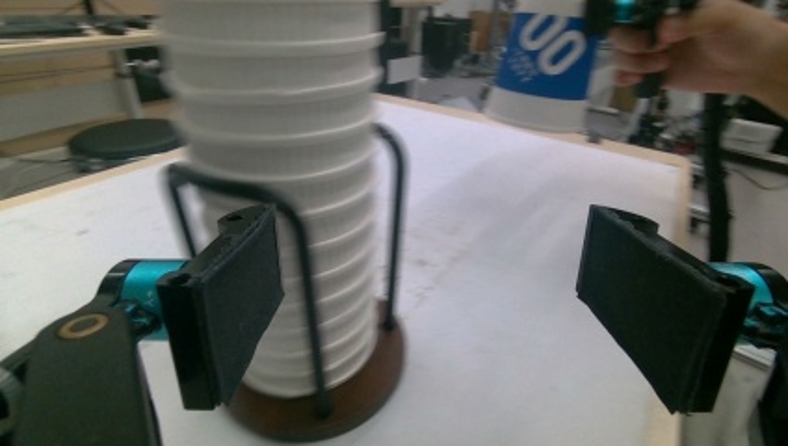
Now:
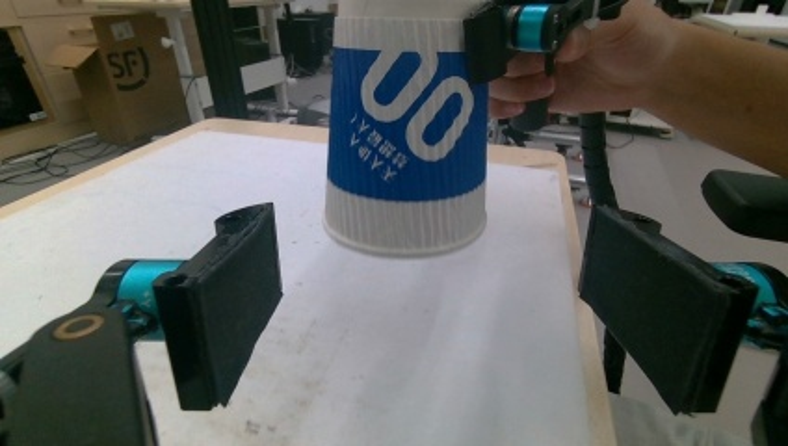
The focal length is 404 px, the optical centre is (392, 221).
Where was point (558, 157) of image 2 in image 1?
[683, 162]
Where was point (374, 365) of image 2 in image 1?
[503, 250]
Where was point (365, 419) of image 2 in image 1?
[496, 273]
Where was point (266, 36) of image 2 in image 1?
[407, 36]
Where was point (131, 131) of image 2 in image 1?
hidden
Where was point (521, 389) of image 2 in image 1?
hidden
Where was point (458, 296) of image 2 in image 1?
[570, 228]
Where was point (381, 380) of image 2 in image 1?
[508, 258]
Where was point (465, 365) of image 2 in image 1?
[571, 264]
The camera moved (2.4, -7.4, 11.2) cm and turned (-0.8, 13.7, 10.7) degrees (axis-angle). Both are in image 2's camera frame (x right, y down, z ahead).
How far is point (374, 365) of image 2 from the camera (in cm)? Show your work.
Same point in image 1: (503, 250)
Lens distortion: small
Corrected for the turn = (503, 250) rotated by (0.8, -13.7, -10.7) degrees = (407, 232)
Parallax in y = 232 - 365 = -133 px
Pixels from centre = 232 - 221 = 11 px
Depth = (focal length * move down - pixels from centre * move ahead) / parallax = (404 * (-7.4) - 11 * 11.2) / (-133) = (-2989.6 - 123.2) / (-133) = -3112.8 / (-133) = 23.4 cm
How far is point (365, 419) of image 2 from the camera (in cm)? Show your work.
Same point in image 1: (496, 273)
Lens distortion: small
Corrected for the turn = (496, 273) rotated by (0.8, -13.7, -10.7) degrees = (405, 255)
Parallax in y = 255 - 419 = -164 px
Pixels from centre = 255 - 221 = 34 px
Depth = (focal length * move down - pixels from centre * move ahead) / parallax = (404 * (-7.4) - 34 * 11.2) / (-164) = (-2989.6 - 380.8) / (-164) = -3370.4 / (-164) = 20.6 cm
